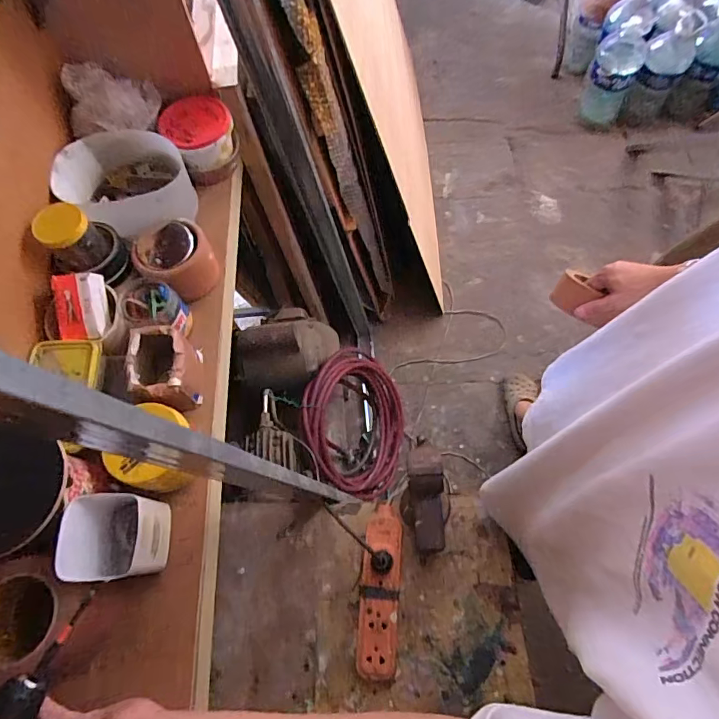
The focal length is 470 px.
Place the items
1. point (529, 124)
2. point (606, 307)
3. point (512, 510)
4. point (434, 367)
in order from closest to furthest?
point (512, 510) < point (606, 307) < point (434, 367) < point (529, 124)

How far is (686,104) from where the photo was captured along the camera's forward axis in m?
1.795

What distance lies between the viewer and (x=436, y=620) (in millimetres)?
647

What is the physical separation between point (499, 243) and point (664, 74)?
0.906 meters

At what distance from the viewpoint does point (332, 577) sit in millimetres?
692

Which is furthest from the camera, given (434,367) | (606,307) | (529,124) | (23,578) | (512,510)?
(529,124)

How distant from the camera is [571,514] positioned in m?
0.448

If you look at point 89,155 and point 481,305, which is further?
point 481,305

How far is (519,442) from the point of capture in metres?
1.401

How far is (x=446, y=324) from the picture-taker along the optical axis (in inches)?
61.68

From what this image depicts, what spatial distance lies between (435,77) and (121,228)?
192.3cm

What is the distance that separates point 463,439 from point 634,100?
1.505 meters

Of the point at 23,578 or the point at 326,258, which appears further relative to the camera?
the point at 326,258

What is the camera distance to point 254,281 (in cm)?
129.4

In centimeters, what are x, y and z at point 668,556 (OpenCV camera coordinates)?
(18.7, 11.9, 27.9)

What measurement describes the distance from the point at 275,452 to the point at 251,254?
1.683 feet

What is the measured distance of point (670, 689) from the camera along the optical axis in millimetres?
224

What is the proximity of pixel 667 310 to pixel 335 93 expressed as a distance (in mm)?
679

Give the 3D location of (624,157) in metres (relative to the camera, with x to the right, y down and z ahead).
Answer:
(1.081, -0.823, 1.860)

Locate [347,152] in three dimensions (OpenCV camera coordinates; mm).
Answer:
(-24, -411, 921)

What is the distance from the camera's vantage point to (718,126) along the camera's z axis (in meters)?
1.846

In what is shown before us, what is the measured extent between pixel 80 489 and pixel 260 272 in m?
0.861
